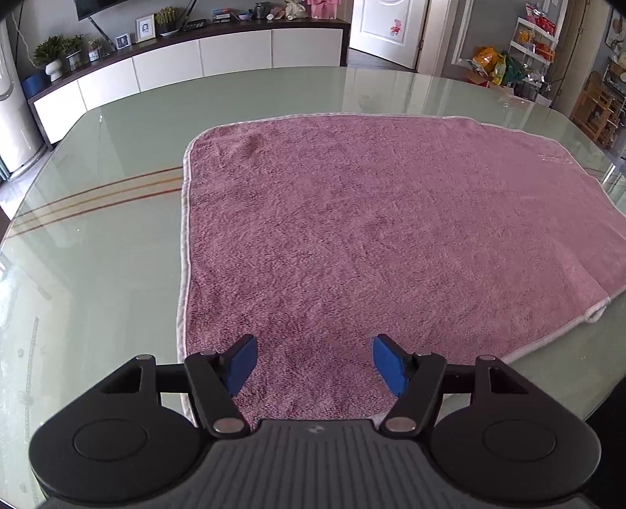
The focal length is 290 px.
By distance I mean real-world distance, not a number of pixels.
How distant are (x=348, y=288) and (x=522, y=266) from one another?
0.176 m

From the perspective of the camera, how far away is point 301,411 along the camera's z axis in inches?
6.42

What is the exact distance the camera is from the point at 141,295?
19.8 centimetres

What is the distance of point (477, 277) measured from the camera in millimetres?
222

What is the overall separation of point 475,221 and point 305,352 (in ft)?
0.681

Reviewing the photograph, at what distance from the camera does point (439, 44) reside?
5.049ft

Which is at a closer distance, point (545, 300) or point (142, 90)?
point (545, 300)

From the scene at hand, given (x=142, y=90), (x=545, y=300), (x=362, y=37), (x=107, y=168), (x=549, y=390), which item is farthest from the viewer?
(x=362, y=37)

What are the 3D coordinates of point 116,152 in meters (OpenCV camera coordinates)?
(-0.271, -0.162, 0.308)

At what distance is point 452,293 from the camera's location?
212 millimetres

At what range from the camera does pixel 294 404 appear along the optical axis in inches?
6.50

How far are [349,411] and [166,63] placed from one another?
1.762m

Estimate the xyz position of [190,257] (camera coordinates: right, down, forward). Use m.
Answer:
(-0.100, -0.012, 0.219)

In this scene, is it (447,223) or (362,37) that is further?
(362,37)

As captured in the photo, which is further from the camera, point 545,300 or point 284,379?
point 545,300

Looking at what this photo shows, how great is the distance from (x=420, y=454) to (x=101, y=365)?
0.697ft

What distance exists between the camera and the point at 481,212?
0.877ft

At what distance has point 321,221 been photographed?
24.5 centimetres

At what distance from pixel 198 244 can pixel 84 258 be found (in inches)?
4.82

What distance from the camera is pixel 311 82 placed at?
1.413ft

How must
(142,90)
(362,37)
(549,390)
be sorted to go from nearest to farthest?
(549,390) → (142,90) → (362,37)

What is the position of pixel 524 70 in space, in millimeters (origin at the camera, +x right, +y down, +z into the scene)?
(1624, -1578, 1440)

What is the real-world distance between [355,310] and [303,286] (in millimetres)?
41
